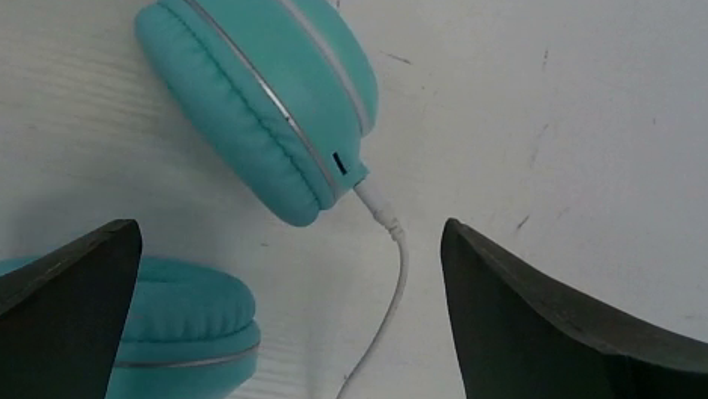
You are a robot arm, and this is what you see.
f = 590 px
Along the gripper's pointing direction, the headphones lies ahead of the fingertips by 4.3 centimetres.
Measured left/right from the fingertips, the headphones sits 0.8 centimetres left.
